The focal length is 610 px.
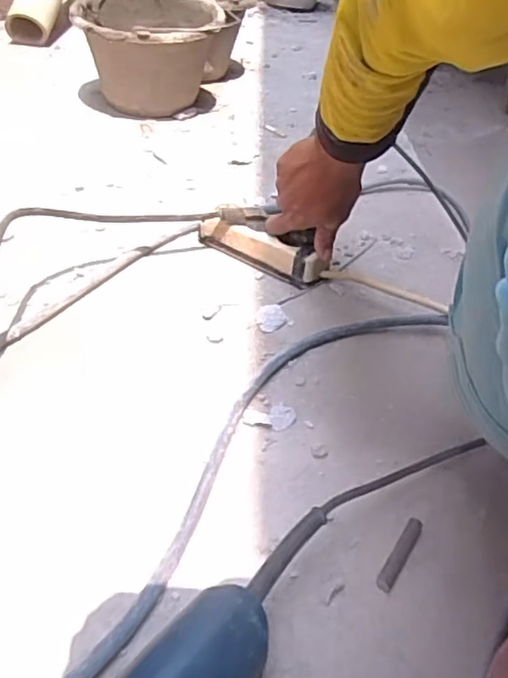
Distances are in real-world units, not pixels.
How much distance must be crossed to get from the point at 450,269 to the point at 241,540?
416 mm

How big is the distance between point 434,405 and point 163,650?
310mm

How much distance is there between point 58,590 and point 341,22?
1.312 ft

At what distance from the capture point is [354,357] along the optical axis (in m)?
0.580

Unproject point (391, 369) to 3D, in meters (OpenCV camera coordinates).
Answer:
(0.127, 0.024, 0.574)

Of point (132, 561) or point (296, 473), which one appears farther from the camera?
point (296, 473)

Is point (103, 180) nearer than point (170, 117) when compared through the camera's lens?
Yes

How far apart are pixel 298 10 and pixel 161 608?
63.98 inches

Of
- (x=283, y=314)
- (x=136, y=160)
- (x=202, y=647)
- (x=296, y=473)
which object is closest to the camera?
(x=202, y=647)

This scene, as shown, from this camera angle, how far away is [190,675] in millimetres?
320

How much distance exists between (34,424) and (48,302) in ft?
0.469

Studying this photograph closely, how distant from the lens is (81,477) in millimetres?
465

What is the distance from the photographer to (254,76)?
1165 mm

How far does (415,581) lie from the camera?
42.9 centimetres

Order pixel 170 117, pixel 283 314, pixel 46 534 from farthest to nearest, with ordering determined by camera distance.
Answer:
pixel 170 117, pixel 283 314, pixel 46 534

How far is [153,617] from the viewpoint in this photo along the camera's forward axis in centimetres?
39.5

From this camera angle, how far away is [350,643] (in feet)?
1.303

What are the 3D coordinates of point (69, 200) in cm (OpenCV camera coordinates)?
(-22.6, -17.4, 73.6)

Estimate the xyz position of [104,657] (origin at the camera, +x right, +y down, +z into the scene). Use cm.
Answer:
(-8.1, 16.8, 36.8)

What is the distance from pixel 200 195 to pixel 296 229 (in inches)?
8.25

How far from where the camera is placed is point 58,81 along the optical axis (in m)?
1.035

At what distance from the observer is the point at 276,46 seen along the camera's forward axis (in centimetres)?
133.1

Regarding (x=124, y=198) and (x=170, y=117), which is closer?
(x=124, y=198)
